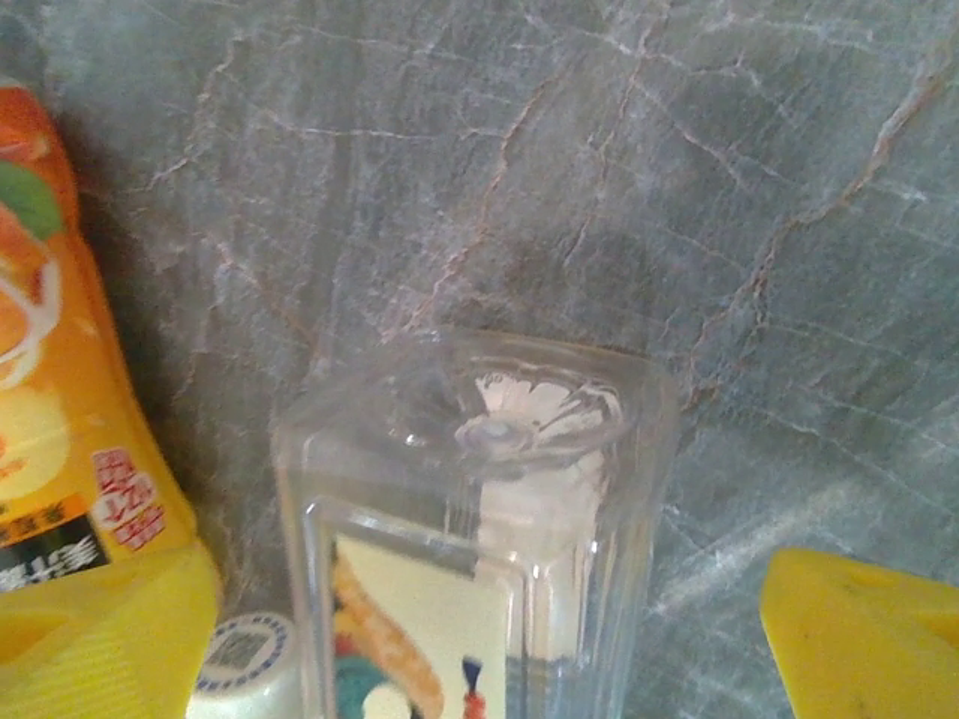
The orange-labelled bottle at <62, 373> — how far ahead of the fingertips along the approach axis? 0.050 metres
